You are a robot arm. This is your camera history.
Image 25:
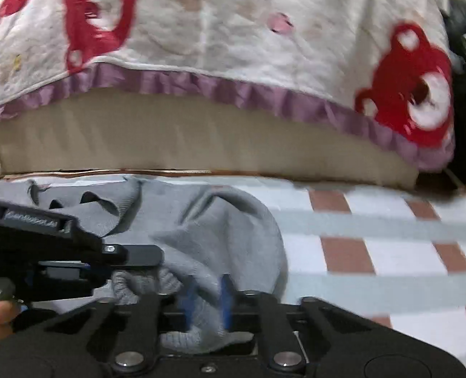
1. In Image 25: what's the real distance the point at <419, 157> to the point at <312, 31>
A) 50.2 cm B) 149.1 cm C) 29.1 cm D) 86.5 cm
C)
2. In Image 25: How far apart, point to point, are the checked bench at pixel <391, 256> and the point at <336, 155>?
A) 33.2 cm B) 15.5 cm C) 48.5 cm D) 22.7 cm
D)
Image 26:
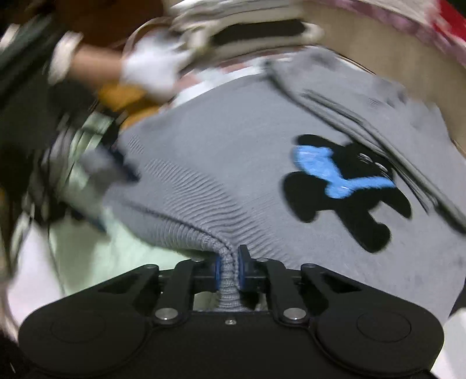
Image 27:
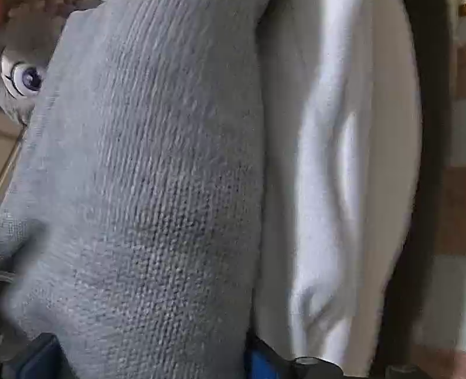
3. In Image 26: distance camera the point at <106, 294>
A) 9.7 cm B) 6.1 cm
B)
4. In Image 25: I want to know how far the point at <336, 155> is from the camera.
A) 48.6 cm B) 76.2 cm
A)
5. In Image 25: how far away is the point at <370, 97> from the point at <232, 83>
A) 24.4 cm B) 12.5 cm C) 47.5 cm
A)
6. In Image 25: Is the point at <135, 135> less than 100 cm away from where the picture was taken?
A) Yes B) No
A)
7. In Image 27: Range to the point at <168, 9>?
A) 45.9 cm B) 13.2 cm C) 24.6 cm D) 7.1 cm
B)
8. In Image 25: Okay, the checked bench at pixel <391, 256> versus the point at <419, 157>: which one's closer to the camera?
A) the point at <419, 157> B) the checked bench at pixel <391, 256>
B)
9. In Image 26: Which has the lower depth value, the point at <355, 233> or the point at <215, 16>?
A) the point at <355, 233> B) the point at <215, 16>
A)
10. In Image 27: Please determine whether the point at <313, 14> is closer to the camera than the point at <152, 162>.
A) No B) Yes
A)
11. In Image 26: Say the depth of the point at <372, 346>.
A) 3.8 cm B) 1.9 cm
A)
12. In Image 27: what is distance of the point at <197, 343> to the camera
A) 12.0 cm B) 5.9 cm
A)
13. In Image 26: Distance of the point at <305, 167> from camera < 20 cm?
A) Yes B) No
B)
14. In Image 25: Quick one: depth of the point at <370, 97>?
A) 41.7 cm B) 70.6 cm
A)
